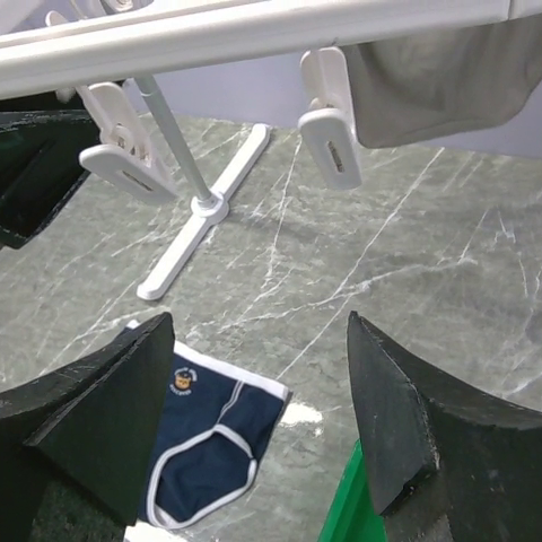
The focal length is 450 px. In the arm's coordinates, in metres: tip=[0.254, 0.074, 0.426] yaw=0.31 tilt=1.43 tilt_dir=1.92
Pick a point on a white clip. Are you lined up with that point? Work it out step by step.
White clip: pixel (125, 160)
Where the gripper would land if lowered vertically: (364, 475)
Offset right in the picture ~ -0.063 m
Offset up in the picture ~ 0.085 m
Picture right, in the arm's axes = (cos(yaw), sin(yaw)) = (cos(0.31), sin(0.31)) = (0.952, 0.305)
Picture up, in the arm's axes = (-sin(yaw), cos(yaw)) = (-0.305, 0.952)
Move = offset right * picture right + offset up * picture up = -0.063 * (0.952, 0.305) + 0.085 * (-0.305, 0.952) = (-0.086, 0.062) m
Target = tip + move = (0.254, 0.074) + (-0.086, 0.062) = (0.168, 0.136) m
Length of the move = sqrt((-0.086)**2 + 0.062**2) = 0.106 m
Lined up (within 0.02 m)? 0.106 >= 0.02, so no
